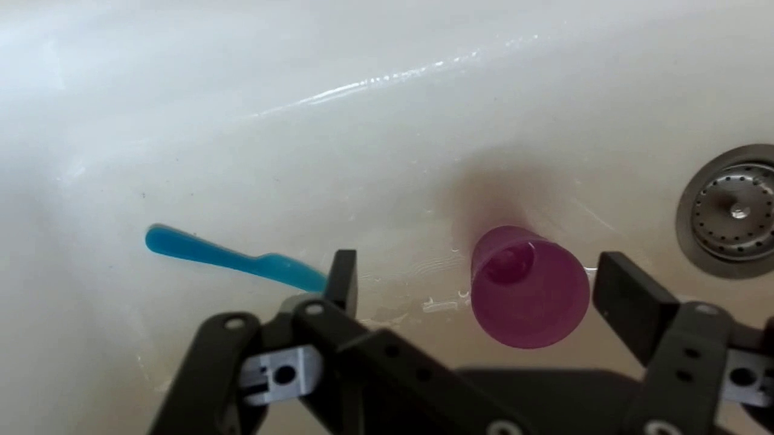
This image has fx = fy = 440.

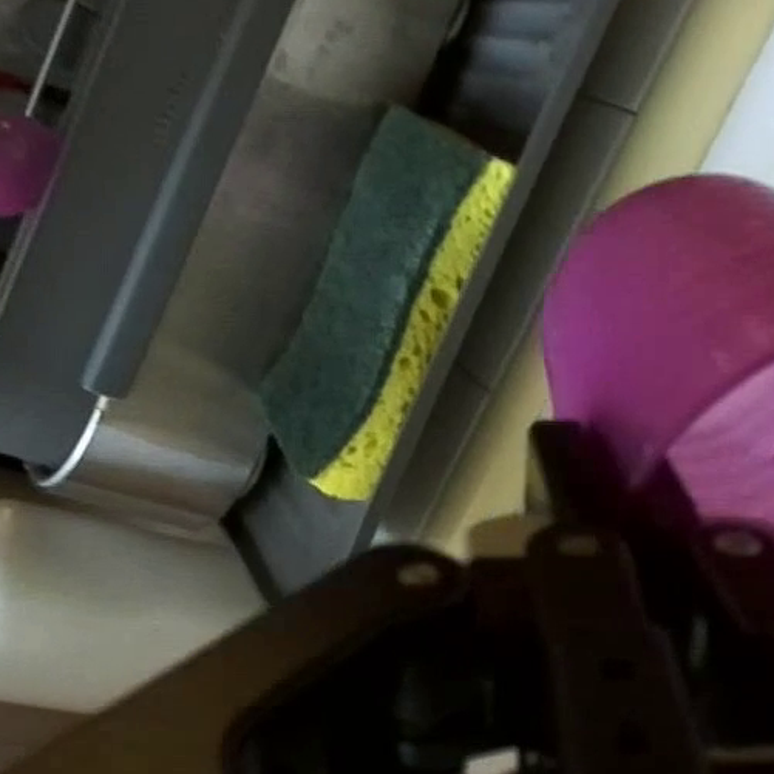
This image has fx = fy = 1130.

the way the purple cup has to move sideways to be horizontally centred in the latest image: left.
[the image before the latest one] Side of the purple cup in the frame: right.
